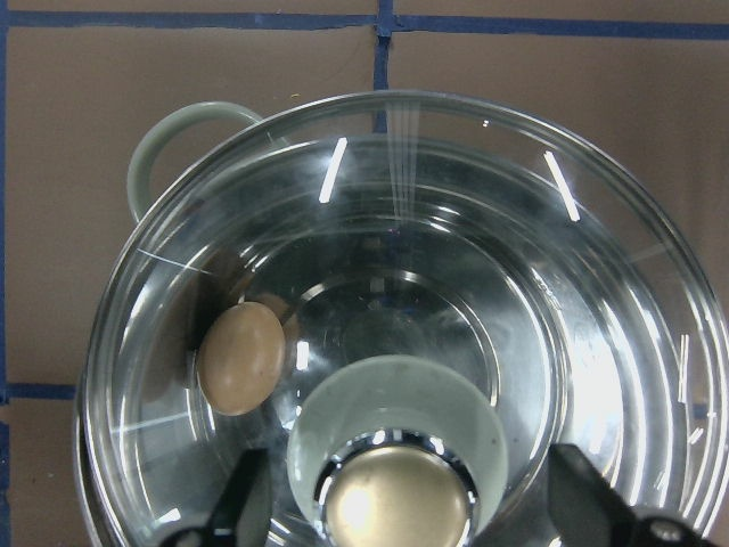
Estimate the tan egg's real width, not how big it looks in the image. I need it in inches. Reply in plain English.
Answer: I'd put it at 1.8 in.
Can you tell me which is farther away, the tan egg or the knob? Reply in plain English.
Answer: The tan egg is farther.
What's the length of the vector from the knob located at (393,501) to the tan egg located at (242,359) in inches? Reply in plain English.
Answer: It comes to 5.1 in.
